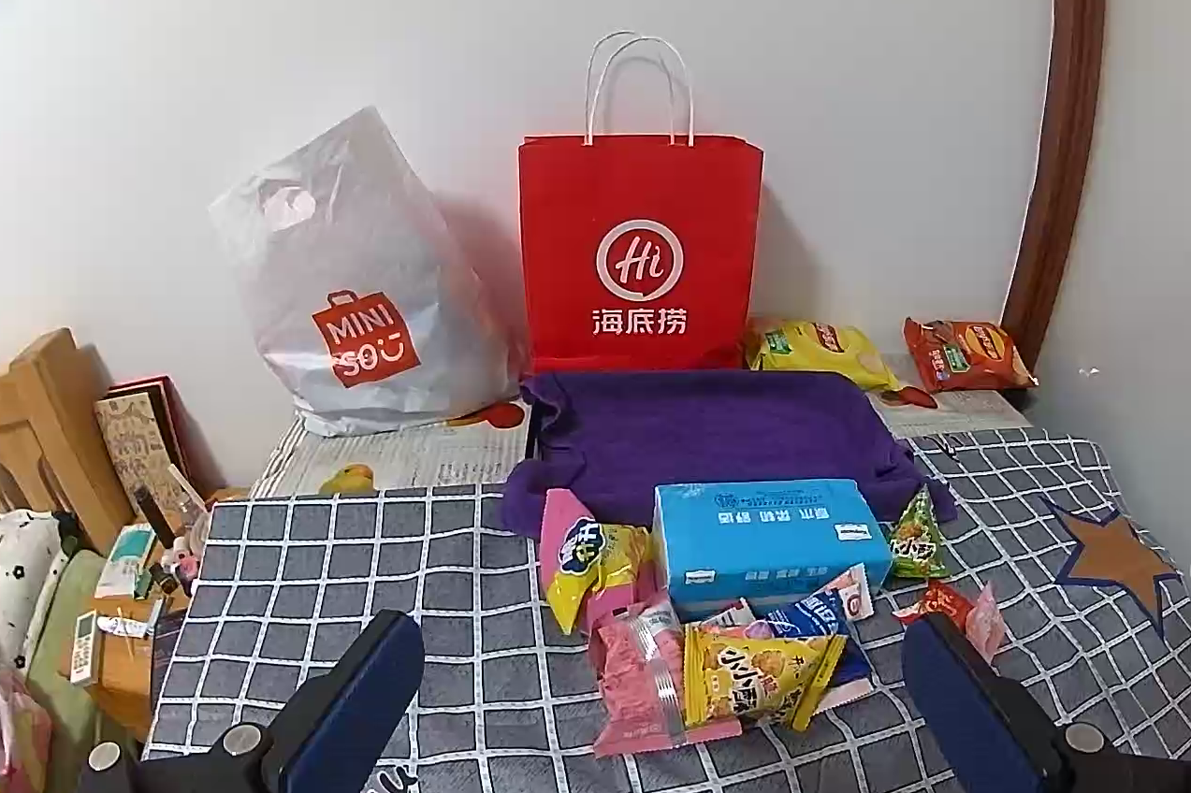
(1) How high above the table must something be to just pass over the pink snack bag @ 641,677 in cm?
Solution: It reaches 4.2 centimetres.
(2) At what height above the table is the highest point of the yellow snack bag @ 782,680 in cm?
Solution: Its top is 6.4 centimetres up.
